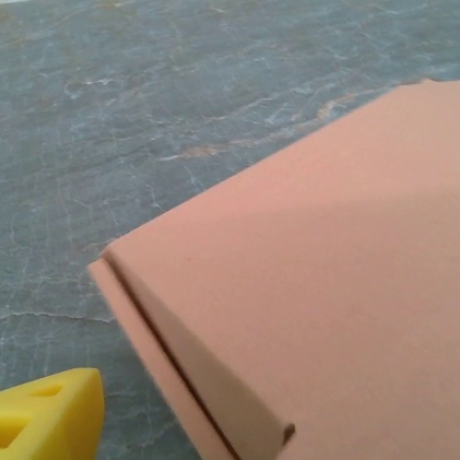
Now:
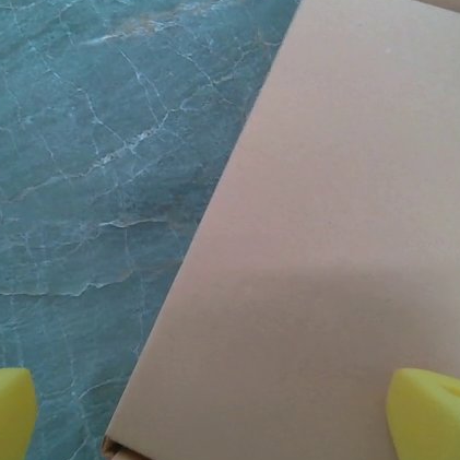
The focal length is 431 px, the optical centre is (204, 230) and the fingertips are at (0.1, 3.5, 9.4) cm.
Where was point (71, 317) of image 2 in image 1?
[97, 337]
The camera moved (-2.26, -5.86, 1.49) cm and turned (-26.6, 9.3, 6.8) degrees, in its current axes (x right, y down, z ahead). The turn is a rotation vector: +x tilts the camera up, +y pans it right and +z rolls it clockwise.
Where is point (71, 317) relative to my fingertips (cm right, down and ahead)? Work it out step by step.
Match in image 1: (97, 337)
Lens distortion: small
Without the rotation = (97, 337) rotated by (26.6, -9.3, -6.8) degrees = (22, 150)
Parallax in y = 150 - 317 = -167 px
Pixels from centre = 150 - 230 = -80 px
Depth = (focal length * move down - pixels from centre * move ahead) / parallax = (431 * (-5.86) - (-80) * 1.49) / (-167) = (-2525.66 - (-119.2)) / (-167) = -2406.46 / (-167) = 14.4 cm
Right of the camera = (x - centre x) * depth / focal length = (71 - 204) * 14.4 / 431 = -4.4 cm
Down from the camera = (y - centre y) * depth / focal length = (317 - 230) * 14.4 / 431 = 2.9 cm
Offset = (right, down, depth) - fingertips = (-4.4, 2.9, 14.4) - (0.1, 3.5, 9.4) = (-4.5, -0.6, 5.0) cm
Is that point where the fingertips would close? no
